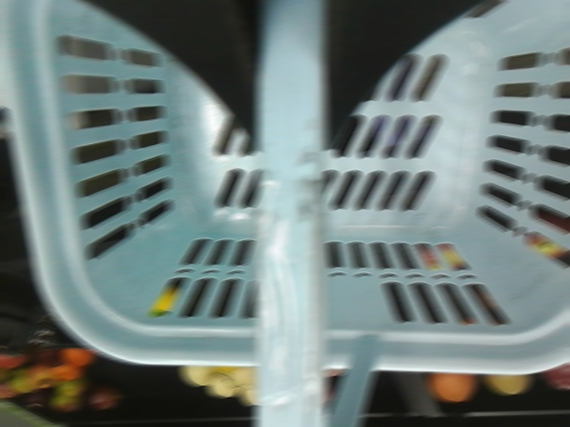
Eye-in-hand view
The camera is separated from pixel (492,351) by 22 centimetres.
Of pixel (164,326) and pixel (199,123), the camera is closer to pixel (164,326).
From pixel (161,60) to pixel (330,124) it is 25 centimetres.
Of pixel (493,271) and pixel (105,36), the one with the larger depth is pixel (493,271).
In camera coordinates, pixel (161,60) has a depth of 30 centimetres.
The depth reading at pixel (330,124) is 9 centimetres.
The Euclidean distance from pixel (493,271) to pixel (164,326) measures 20 centimetres.
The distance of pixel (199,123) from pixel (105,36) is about 10 centimetres.
